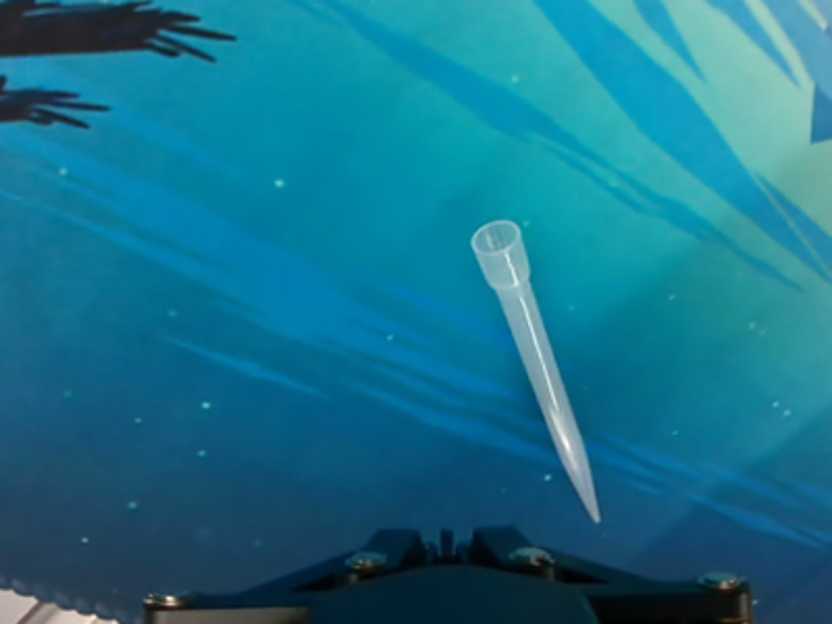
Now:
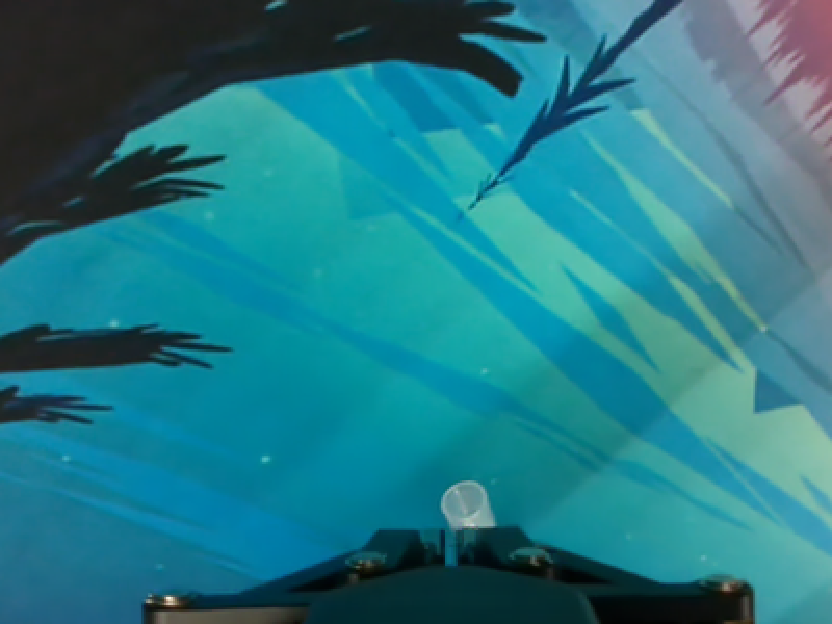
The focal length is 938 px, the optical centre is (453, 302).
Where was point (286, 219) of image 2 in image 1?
out of view
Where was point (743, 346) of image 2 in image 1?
[801, 51]
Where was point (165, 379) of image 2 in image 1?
[164, 74]
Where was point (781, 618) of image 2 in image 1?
[831, 406]
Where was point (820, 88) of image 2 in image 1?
out of view
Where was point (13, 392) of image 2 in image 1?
[0, 83]
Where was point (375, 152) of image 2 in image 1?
out of view
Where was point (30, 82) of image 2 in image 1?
out of view
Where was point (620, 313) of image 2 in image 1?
[665, 4]
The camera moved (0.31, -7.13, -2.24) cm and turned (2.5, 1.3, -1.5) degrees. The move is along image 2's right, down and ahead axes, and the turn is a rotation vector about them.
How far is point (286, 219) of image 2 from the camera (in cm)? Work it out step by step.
Match in image 1: out of view, so can't triangulate
Depth ~ 24.4 cm
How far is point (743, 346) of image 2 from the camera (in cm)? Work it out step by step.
Match in image 1: (801, 51)
Lens distortion: small
Corrected for the turn = (801, 51) rotated by (-2.5, -1.3, 1.5) degrees = (779, 105)
Disparity in y = 105 - 346 = -241 px
Pixels from centre = 105 - 302 = -197 px
Depth = (focal length * move down - pixels from centre * move ahead) / disparity = (938 * (-7.13) - (-197) * (-2.24)) / (-241) = (-6687.94 - 441.28) / (-241) = -7129.22 / (-241) = 29.6 cm
